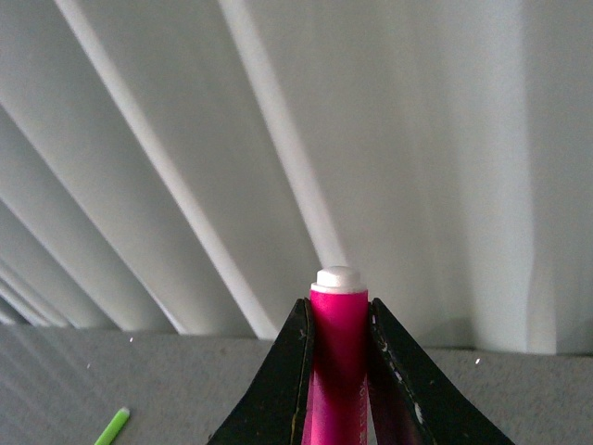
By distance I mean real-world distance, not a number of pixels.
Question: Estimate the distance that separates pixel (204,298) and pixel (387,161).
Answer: 35.0 centimetres.

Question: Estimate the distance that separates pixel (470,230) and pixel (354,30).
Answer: 20.4 centimetres.

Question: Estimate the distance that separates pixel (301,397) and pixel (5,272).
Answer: 73.7 centimetres.

